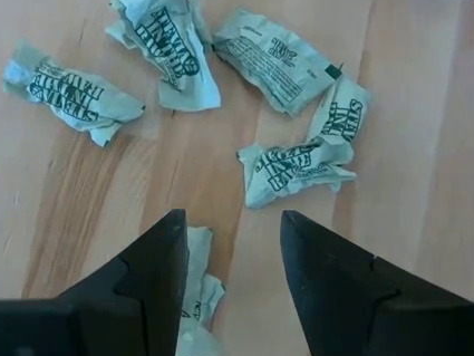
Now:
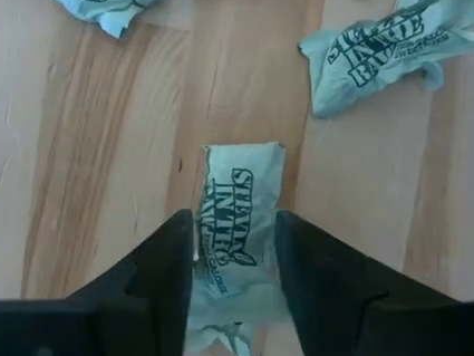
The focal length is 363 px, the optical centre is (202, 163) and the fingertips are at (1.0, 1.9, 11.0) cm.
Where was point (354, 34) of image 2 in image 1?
[271, 154]
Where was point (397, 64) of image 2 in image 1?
[297, 181]
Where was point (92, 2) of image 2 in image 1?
[85, 122]
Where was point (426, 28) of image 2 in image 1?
[312, 162]
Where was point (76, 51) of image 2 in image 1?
[70, 154]
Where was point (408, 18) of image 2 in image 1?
[303, 153]
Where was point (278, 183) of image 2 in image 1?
[206, 257]
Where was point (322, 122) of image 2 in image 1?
[253, 212]
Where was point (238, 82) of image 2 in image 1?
[190, 179]
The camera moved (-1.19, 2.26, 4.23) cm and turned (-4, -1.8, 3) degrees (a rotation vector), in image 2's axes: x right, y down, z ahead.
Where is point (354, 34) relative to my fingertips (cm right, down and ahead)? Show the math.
Match in image 1: (271, 154)
Lens distortion: small
Without the rotation = (271, 154) rotated by (4, 1.8, -3) degrees = (282, 124)
Shift in y = 124 - 34 = 90 px
Pixels from centre = 124 - 163 = -39 px
Depth = (focal length × move down - pixels from centre × move ahead) / shift = (363 × 2.26 - (-39) × 4.23) / 90 = (820.38 - (-164.97)) / 90 = 985.35 / 90 = 10.9 cm
Right of the camera = (x - centre x) × depth / focal length = (354 - 202) × 10.9 / 363 = 4.6 cm
Down from the camera = (y - centre y) × depth / focal length = (34 - 163) × 10.9 / 363 = -3.9 cm
Offset = (right, down, depth) - fingertips = (4.6, -3.9, 10.9) - (1.0, 1.9, 11.0) = (3.6, -5.8, -0.1) cm
Between the fingers? no
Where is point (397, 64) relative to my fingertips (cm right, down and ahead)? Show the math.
Match in image 1: (297, 181)
Lens distortion: small
Without the rotation = (297, 181) rotated by (4, 1.8, -3) degrees = (309, 150)
Shift in x = 309 - 397 = -88 px
Pixels from centre = 309 - 202 = 107 px
Depth = (focal length × move right - pixels from centre × move ahead) / shift = (363 × (-1.19) - 107 × 4.23) / (-88) = (-431.97 - 452.61) / (-88) = -884.58 / (-88) = 10.1 cm
Right of the camera = (x - centre x) × depth / focal length = (397 - 202) × 10.1 / 363 = 5.4 cm
Down from the camera = (y - centre y) × depth / focal length = (64 - 163) × 10.1 / 363 = -2.8 cm
Offset = (right, down, depth) - fingertips = (5.4, -2.8, 10.1) - (1.0, 1.9, 11.0) = (4.4, -4.7, -0.9) cm
Between the fingers? no
